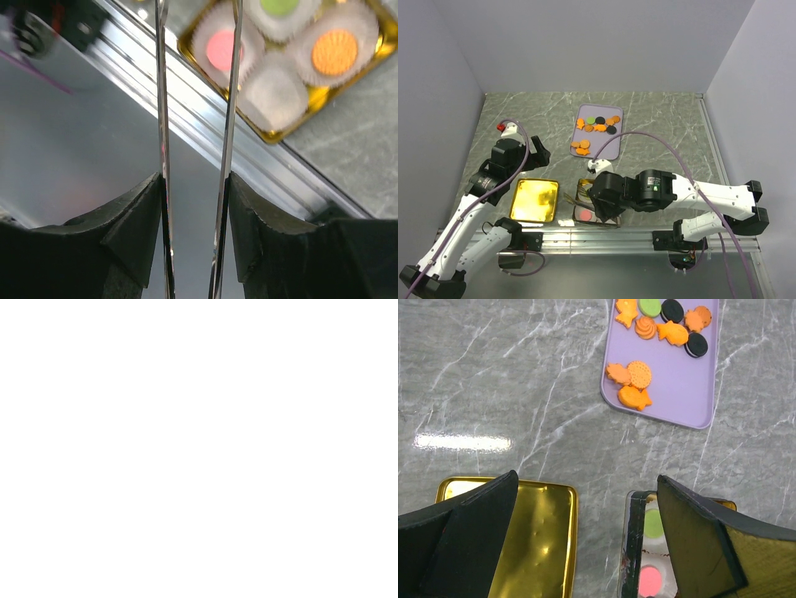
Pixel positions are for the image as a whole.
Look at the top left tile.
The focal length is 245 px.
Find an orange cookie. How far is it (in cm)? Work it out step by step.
Position in the image: (334, 51)
Endpoints: (334, 30), (334, 75)
Span in pixels = 75 - 30 = 45 px
Physical span ≈ 4.9 cm
Distance = focal length × physical span / span in pixels = 245 × 4.9 / 45 = 26.7 cm
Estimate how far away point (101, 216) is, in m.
0.08
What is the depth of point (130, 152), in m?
0.41
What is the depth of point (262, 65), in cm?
30.2
